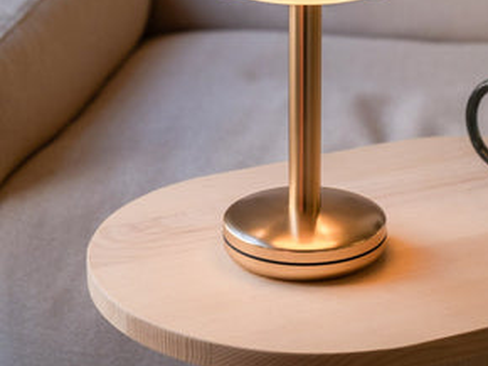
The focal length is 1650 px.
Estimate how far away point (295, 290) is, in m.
1.16
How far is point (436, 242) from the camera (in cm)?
122.4
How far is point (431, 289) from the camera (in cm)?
116.0
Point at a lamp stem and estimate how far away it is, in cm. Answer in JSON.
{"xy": [305, 110], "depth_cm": 118.5}
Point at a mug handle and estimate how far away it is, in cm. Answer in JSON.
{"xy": [473, 120], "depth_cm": 133.1}
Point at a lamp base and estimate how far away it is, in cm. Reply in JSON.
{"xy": [303, 235], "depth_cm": 117.7}
